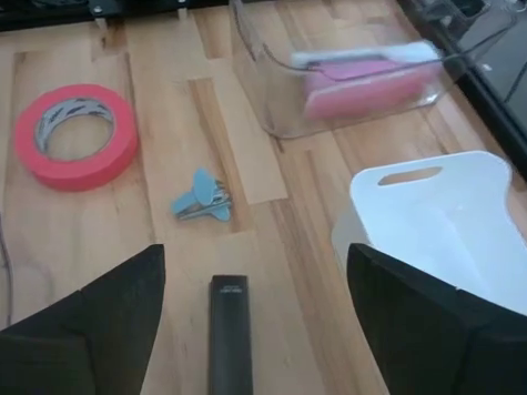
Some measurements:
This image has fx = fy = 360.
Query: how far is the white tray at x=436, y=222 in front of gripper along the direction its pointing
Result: 22.1 centimetres
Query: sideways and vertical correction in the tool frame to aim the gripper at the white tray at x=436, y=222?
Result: right 19.4 centimetres, down 8.9 centimetres
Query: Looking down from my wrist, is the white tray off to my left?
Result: no
